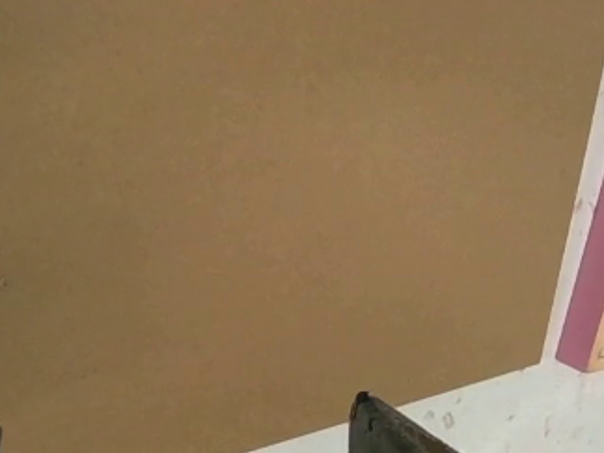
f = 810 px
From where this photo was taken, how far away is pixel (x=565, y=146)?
16.2 inches
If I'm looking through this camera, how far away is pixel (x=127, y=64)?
10.5 inches
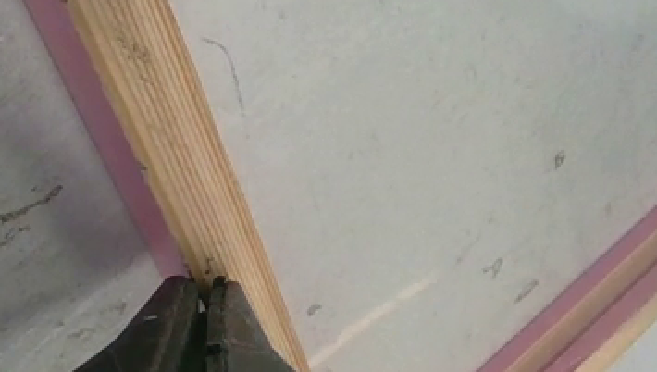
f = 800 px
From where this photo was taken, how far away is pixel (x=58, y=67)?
5.2 inches
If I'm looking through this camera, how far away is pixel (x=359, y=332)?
8.5 inches
